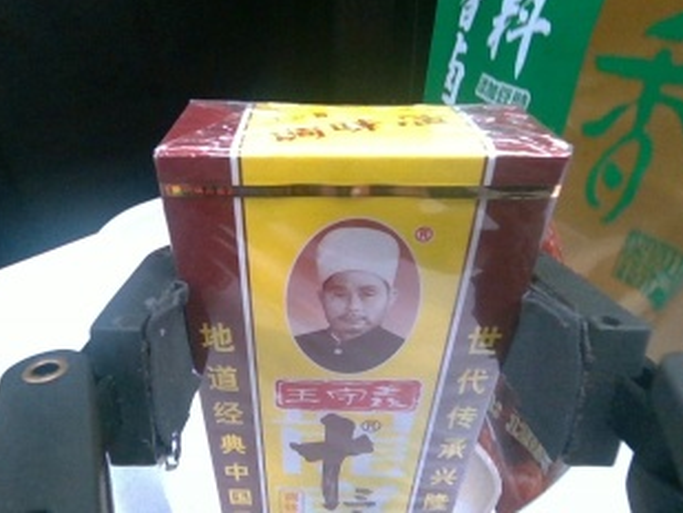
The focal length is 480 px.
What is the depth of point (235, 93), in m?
1.228
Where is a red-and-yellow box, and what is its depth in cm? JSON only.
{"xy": [361, 213], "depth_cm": 7.7}
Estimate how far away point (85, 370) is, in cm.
6.5
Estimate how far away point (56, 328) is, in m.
0.269
